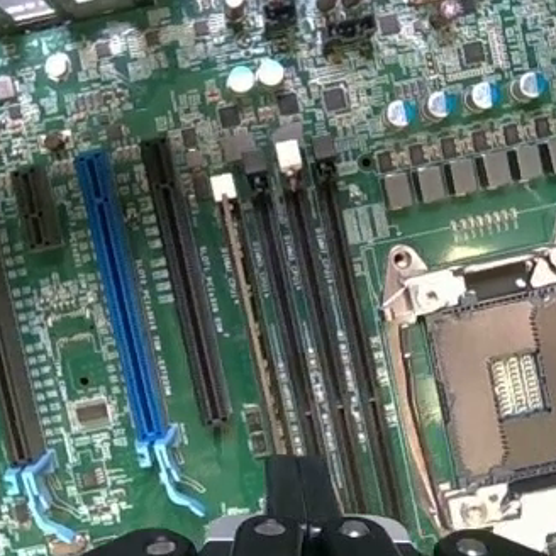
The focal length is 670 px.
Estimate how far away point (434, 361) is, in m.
0.213
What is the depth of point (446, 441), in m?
0.214
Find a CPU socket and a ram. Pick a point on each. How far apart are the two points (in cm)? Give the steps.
CPU socket: pixel (511, 377), depth ≈ 21.5 cm
Ram: pixel (253, 319), depth ≈ 21.1 cm
Difference in the image plane ≈ 8.5 cm
Depth difference = 21.5 - 21.1 = 0.4 cm
Total distance = √(difference in the image plane² + depth difference²) = √(8.5² + 0.4²) = 8.5 cm
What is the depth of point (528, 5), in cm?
21.2
